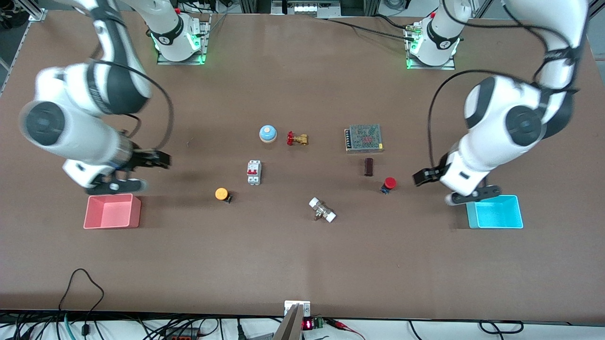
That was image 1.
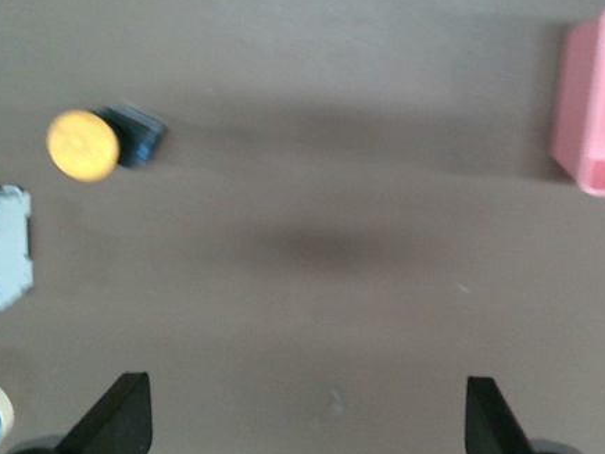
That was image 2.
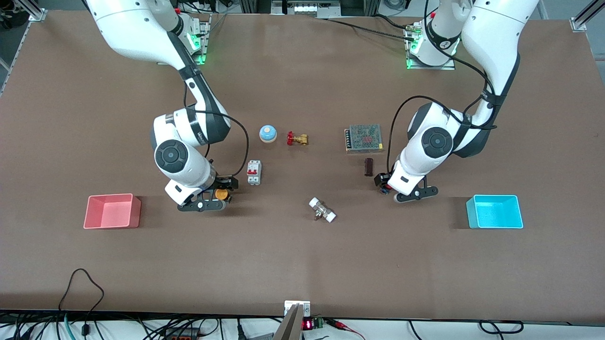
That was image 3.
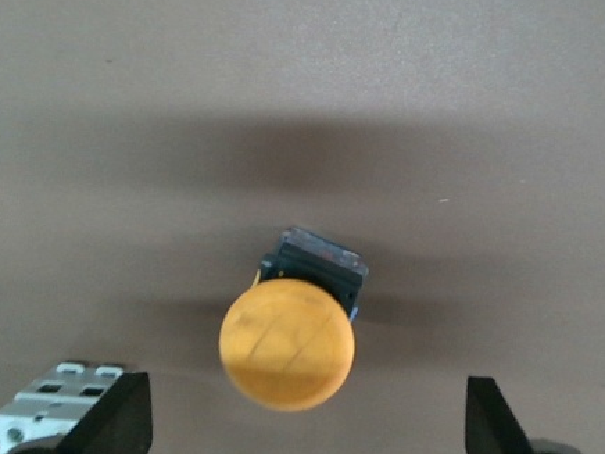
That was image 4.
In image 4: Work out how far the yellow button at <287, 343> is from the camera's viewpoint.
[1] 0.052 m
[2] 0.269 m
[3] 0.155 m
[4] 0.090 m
3
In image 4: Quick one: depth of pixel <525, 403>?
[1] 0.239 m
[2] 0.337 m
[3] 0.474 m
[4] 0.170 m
1
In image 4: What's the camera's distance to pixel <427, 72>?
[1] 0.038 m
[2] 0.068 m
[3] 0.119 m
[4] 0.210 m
4
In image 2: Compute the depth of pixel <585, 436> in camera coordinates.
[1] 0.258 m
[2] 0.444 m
2
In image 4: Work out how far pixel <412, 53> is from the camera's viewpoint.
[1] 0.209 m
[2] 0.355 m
1
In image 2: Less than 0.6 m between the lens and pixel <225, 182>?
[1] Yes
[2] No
1
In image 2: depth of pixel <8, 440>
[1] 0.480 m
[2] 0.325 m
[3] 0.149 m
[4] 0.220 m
1
